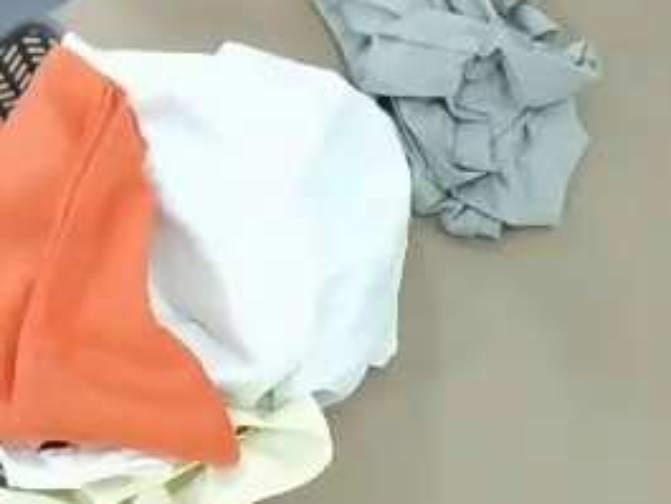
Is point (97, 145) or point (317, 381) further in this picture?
point (317, 381)

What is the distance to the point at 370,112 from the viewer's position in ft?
1.84

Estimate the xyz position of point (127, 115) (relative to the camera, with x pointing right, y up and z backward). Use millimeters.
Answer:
(-108, 72, -468)

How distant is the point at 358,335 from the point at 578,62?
10.45 inches

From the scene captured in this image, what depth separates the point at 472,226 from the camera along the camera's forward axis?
25.60 inches

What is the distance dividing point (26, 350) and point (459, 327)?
1.048 ft

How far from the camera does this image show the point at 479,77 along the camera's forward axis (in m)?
0.64

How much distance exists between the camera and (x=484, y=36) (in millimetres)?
634

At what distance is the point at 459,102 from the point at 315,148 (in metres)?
0.17

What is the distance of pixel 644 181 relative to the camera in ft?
2.21

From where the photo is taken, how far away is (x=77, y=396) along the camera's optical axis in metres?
0.43

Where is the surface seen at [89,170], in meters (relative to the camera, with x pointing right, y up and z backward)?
(-0.124, 0.042, -0.452)

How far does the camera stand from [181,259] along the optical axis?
1.595 ft

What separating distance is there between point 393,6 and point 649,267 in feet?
0.88

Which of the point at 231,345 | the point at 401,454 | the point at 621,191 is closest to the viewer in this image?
the point at 231,345

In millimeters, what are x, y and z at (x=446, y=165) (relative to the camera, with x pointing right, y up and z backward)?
(78, 61, -639)

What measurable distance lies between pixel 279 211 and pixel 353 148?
7.2 centimetres

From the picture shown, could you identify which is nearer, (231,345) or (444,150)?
(231,345)

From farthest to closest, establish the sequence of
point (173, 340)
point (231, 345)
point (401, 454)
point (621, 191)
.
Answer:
point (621, 191) > point (401, 454) > point (231, 345) > point (173, 340)

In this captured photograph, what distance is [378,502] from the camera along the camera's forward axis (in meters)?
0.61

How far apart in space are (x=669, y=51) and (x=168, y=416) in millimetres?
505

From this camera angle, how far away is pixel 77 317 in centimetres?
44.3
